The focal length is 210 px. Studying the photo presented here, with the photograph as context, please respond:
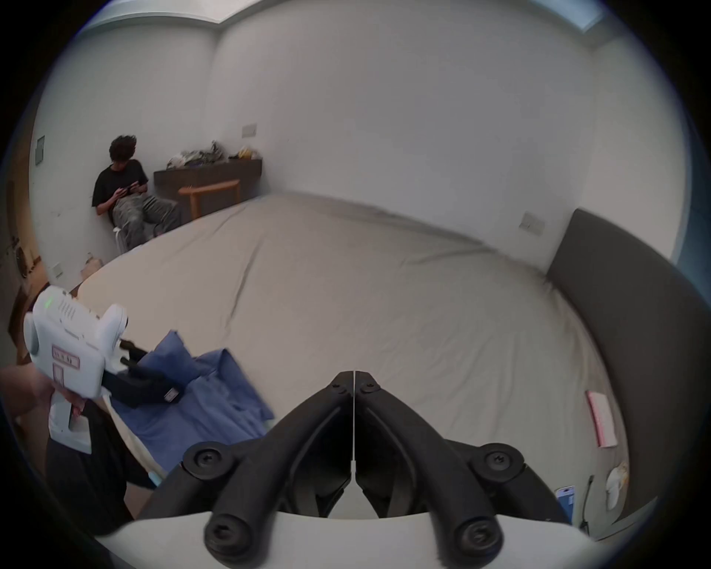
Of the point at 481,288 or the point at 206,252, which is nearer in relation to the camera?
the point at 206,252

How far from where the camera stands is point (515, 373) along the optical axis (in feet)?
1.281

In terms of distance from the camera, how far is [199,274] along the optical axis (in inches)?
20.19

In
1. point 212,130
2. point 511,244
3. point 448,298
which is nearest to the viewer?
point 448,298

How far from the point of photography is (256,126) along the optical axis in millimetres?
1258

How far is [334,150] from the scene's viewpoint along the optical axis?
1.204m

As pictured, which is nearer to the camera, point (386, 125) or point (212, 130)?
point (386, 125)

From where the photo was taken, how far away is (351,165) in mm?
1224

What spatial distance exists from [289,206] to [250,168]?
2.202ft

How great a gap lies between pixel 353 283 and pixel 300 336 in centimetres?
23.6

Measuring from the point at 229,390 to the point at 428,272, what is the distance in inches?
26.71

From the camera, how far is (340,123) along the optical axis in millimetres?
1093

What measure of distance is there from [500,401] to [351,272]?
52.5 centimetres

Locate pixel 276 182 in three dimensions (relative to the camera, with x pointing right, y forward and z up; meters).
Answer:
(-0.635, 1.468, 0.818)

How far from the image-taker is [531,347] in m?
0.468

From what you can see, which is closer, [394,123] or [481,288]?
[481,288]

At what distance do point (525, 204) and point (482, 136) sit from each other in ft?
1.570

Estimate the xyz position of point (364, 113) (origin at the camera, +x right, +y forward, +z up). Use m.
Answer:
(0.052, 1.016, 1.057)

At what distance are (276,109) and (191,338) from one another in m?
1.659

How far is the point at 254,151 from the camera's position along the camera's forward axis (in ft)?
4.451

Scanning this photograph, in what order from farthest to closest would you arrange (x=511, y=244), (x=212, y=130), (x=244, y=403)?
(x=212, y=130) > (x=511, y=244) > (x=244, y=403)

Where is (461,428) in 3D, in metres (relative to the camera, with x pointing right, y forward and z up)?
(0.188, 0.287, -0.255)

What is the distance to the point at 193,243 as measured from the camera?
0.649 meters
